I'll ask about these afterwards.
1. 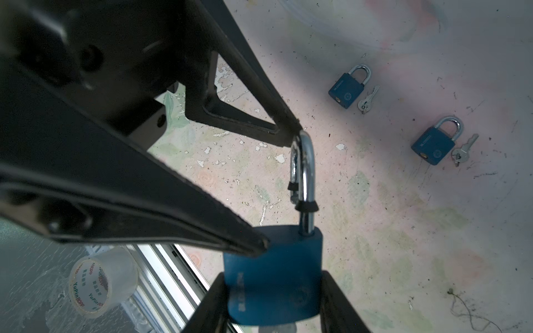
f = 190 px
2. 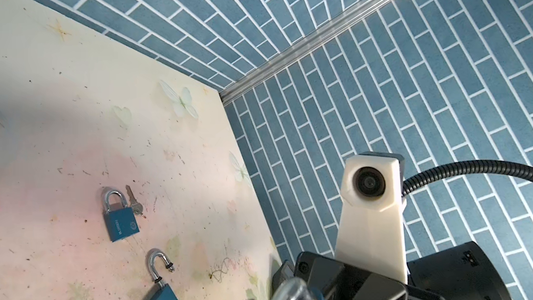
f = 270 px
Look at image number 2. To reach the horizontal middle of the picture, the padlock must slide right.
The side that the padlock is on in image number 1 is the right.
